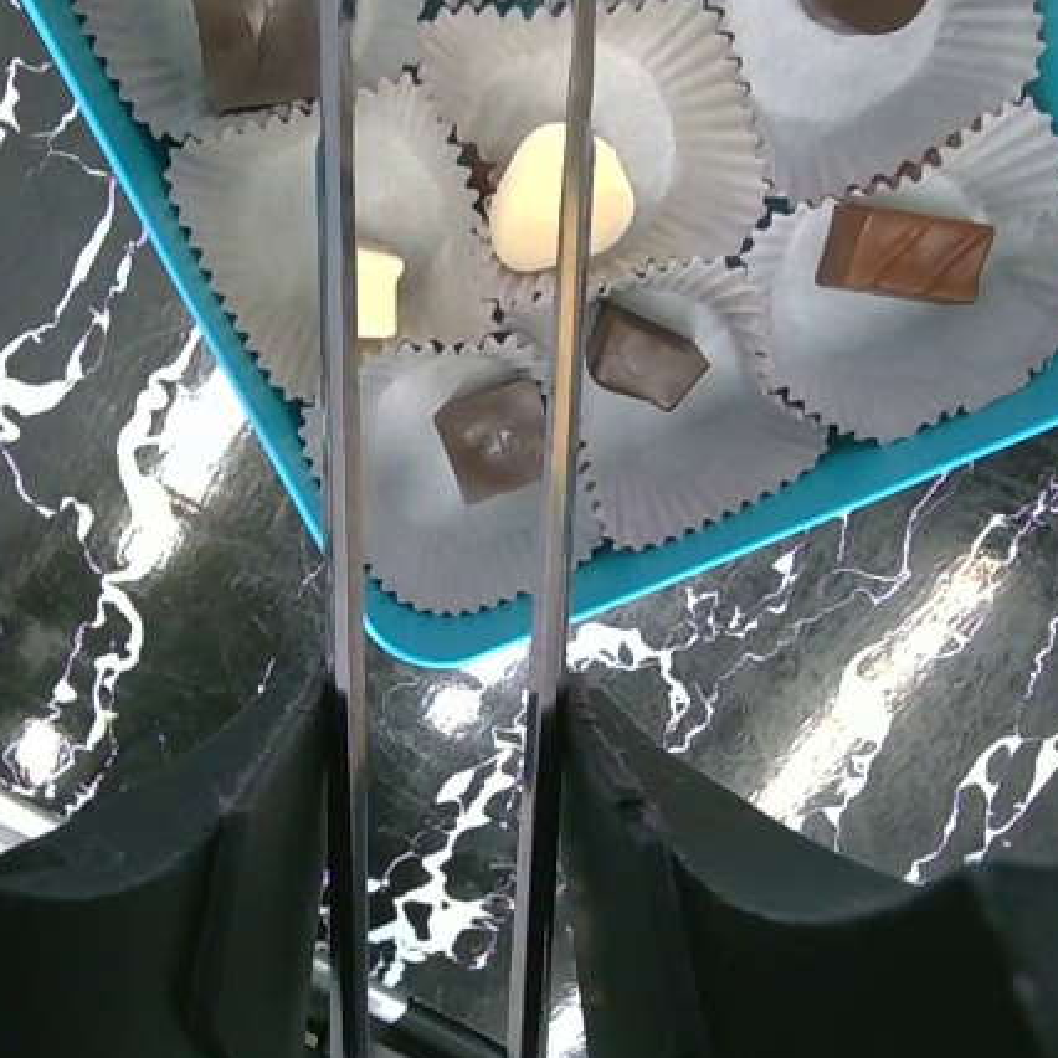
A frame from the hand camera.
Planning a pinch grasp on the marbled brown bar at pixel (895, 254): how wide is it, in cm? 1.9 centimetres.
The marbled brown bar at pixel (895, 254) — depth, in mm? 229 millimetres.
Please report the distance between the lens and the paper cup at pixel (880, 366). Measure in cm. 24.2 centimetres.
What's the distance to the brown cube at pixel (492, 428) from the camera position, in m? 0.245 metres.
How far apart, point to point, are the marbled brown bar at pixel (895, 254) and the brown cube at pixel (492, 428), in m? 0.105 metres.
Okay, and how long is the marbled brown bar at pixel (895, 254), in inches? 1.4 inches.
